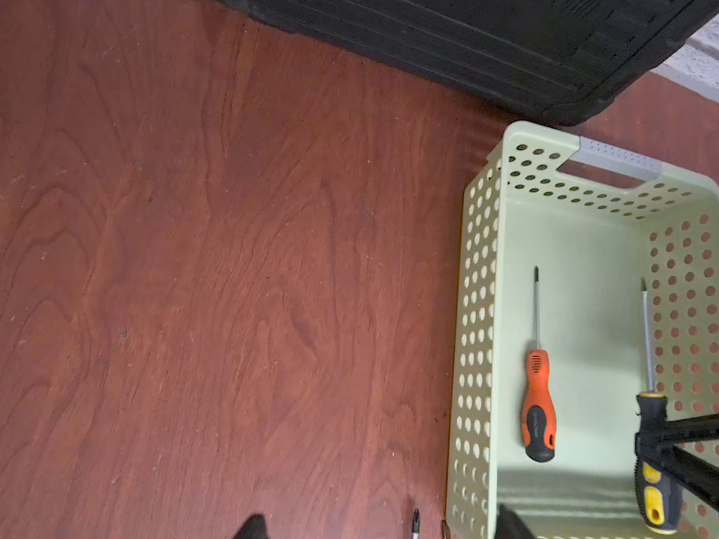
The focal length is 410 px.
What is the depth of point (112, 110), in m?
0.316
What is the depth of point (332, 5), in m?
0.322
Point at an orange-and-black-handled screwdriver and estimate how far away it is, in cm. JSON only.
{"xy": [539, 423], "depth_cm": 33.1}
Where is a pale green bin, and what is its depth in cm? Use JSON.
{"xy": [600, 236], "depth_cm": 41.0}
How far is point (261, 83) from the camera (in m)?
0.351
